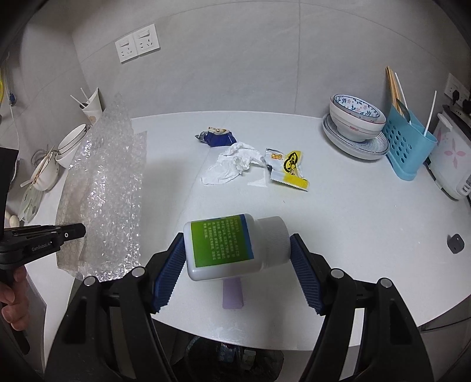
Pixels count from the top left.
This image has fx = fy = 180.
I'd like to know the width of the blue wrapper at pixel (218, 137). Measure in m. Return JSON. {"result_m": 0.045}
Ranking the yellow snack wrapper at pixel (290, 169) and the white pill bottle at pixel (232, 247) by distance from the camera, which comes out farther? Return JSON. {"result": "yellow snack wrapper"}
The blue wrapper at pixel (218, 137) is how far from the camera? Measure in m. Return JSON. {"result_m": 0.387}
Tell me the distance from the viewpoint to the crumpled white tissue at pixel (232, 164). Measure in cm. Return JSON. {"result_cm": 35.8}
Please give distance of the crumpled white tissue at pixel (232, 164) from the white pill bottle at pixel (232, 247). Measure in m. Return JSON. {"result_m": 0.270}
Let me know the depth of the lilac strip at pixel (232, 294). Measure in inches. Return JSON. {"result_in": 8.5}
